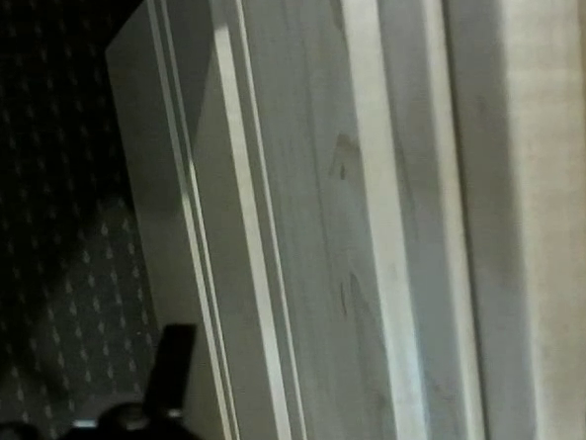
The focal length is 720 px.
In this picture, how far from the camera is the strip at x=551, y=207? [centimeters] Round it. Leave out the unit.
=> 15
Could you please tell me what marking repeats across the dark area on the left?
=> Small pale flecks in rows
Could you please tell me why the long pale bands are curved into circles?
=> They aren't; they're straight
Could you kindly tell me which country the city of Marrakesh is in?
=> Marrakesh is in Morocco.
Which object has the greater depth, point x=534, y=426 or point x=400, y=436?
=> point x=400, y=436
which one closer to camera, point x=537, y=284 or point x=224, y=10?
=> point x=537, y=284
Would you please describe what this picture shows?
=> A wood-like surface with long pale and greyish bands fills most of the view, beside a dark patterned area, with part of a black object at the lower left.
